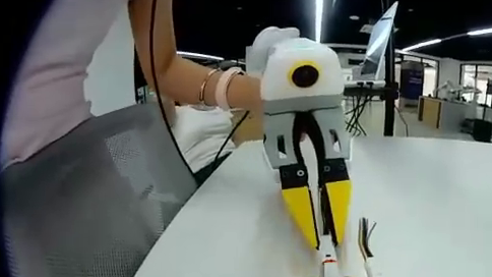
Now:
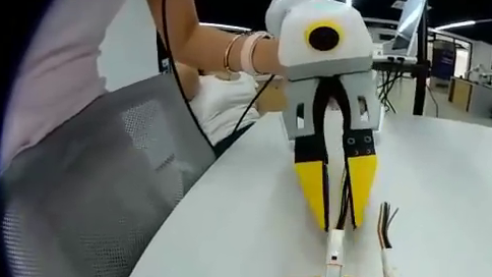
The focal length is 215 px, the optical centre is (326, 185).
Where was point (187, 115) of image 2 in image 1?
[170, 142]
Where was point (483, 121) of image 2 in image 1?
[454, 136]
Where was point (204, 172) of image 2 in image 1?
[189, 198]
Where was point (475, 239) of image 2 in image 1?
[453, 241]
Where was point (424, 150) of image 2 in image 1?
[396, 167]
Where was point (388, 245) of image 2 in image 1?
[370, 255]
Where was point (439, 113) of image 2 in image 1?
[409, 132]
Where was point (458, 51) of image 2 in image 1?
[426, 70]
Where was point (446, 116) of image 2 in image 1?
[417, 134]
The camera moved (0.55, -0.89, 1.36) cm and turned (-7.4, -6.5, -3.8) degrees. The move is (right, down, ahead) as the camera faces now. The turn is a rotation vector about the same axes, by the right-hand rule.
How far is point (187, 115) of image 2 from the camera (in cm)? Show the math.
Same point in image 1: (170, 142)
Lens distortion: too large to triangulate
Depth by eye ≈ 26.5 cm
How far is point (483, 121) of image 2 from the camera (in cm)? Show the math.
Same point in image 1: (454, 136)
Lens distortion: too large to triangulate
Depth by eye ≈ 333.6 cm
